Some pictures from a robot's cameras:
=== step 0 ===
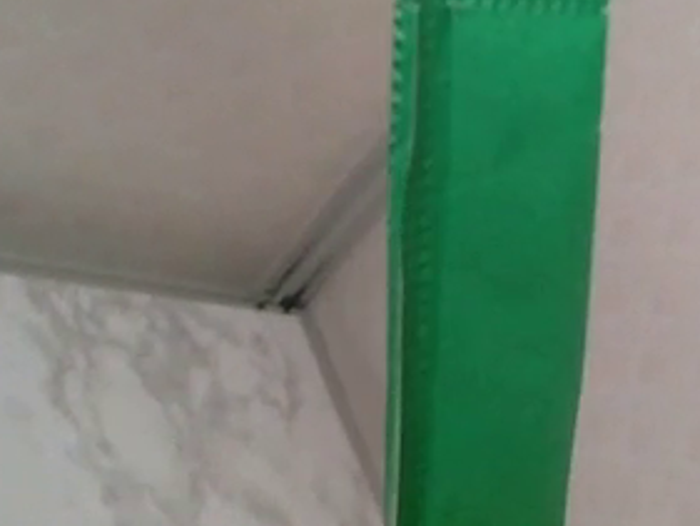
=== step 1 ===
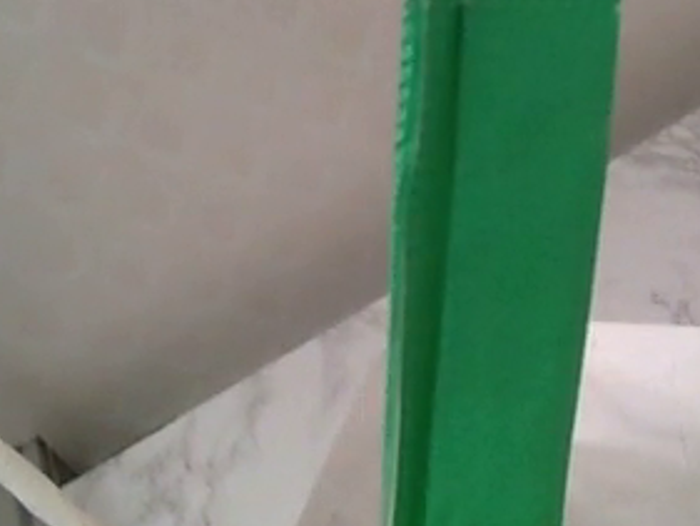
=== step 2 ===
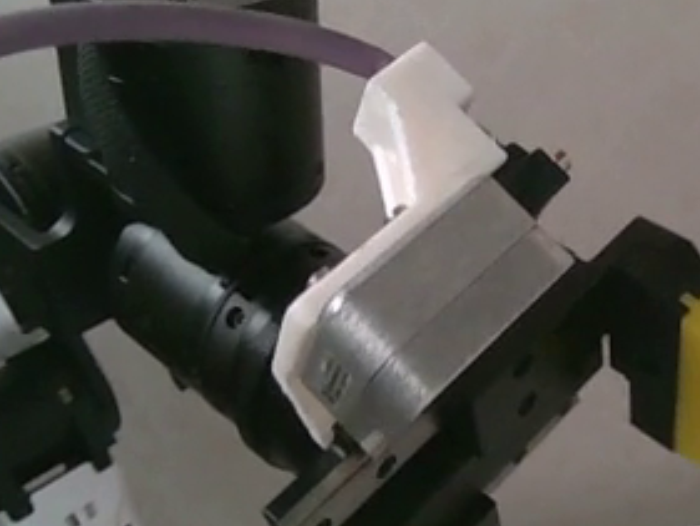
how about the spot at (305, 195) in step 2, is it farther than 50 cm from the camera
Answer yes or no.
no

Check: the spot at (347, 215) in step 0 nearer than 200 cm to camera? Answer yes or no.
yes

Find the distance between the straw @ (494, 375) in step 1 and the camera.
~5.8 cm

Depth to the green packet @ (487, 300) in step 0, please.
~5.8 cm

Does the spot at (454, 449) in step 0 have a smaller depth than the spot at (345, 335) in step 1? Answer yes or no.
yes

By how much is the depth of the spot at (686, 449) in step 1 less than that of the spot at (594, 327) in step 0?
52.0 cm

